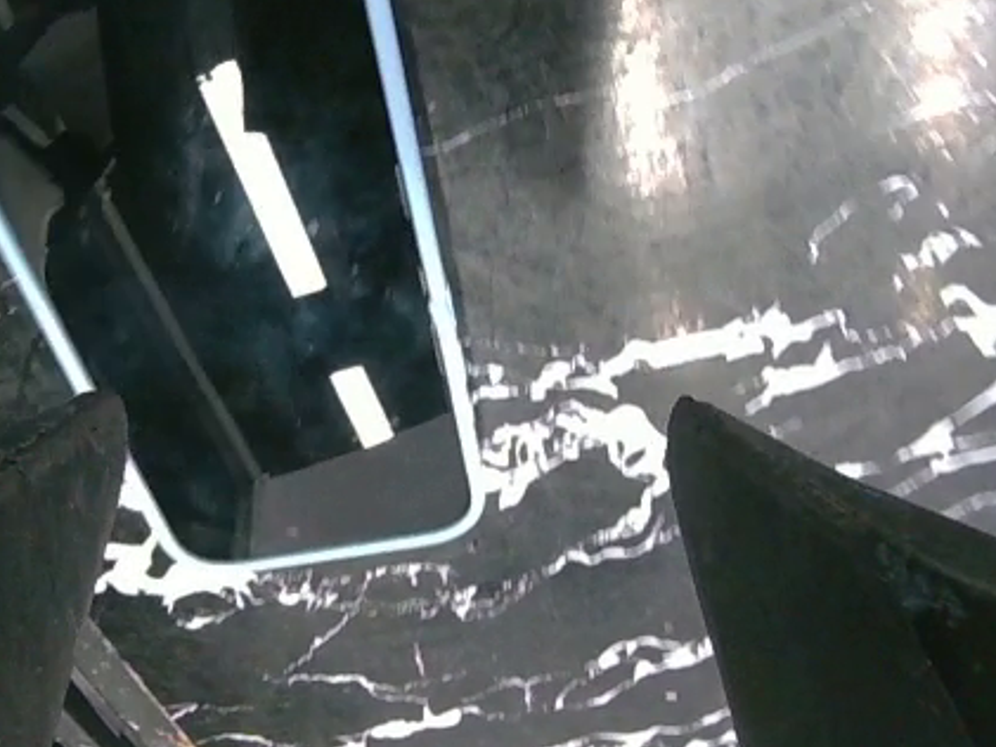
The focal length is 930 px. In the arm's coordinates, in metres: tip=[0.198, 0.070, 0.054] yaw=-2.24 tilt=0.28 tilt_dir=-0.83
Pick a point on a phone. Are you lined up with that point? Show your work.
Phone: at (152, 53)
Where the gripper would land: (387, 281)
Gap right in the picture ≈ -0.039 m
Gap up in the picture ≈ 0.047 m
Picture right, in the arm's axes = (cos(yaw), sin(yaw)) = (cos(-2.24), sin(-2.24)) = (-0.620, -0.784)
Picture up, in the arm's axes = (-sin(yaw), cos(yaw)) = (0.784, -0.620)
Move = gap right * picture right + gap up * picture up = -0.039 * (-0.620, -0.784) + 0.047 * (0.784, -0.620) = (0.061, 0.001) m
New position = tip + move = (0.198, 0.070) + (0.061, 0.001) = (0.259, 0.071) m
Distance to move = sqrt(0.061^2 + 0.001^2) = 0.061 m
Lined up (within 0.02 m)? 0.061 >= 0.02, so no
